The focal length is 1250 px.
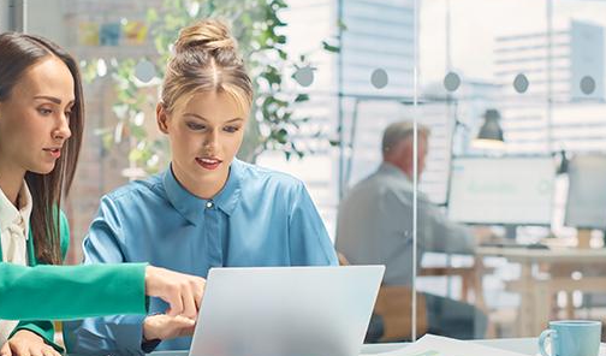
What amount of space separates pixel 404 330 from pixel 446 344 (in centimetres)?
240

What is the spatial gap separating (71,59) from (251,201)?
0.45 metres

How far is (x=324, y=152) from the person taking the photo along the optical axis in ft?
14.9

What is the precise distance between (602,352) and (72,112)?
105cm

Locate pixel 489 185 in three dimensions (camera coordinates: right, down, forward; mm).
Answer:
(701, 30, 4754)

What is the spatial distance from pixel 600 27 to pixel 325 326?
3.48m

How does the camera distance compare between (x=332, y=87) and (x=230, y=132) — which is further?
(x=332, y=87)

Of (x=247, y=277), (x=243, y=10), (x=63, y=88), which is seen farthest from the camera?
(x=243, y=10)

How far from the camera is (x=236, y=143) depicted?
2435mm

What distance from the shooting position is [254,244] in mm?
2394

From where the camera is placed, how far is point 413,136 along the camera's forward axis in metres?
4.65

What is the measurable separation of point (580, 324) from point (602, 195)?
9.83ft

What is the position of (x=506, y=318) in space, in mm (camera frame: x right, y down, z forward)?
(771, 532, 4786)

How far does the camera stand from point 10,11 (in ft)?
12.9

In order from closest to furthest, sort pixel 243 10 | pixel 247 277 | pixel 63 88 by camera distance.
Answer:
pixel 247 277 → pixel 63 88 → pixel 243 10

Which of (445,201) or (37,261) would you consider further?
(445,201)

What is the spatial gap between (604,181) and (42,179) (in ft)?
10.4

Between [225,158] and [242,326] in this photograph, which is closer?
[242,326]

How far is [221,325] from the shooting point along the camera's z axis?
178 centimetres

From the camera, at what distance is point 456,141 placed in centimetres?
471

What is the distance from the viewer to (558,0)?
4.98m

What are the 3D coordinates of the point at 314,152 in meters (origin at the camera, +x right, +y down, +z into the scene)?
(0.04, -0.09, 4.52)

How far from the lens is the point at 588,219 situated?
4.95 metres
